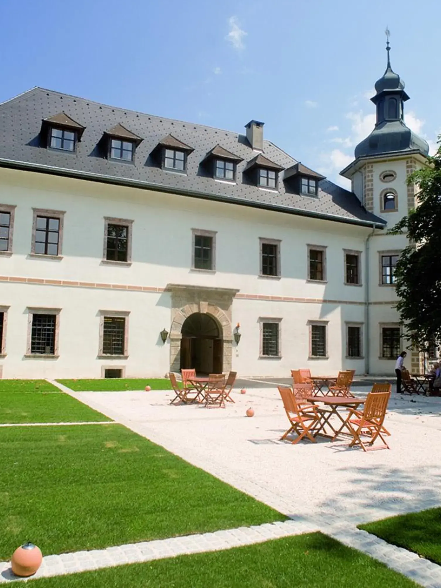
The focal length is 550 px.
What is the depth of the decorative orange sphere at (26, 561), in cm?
357.0
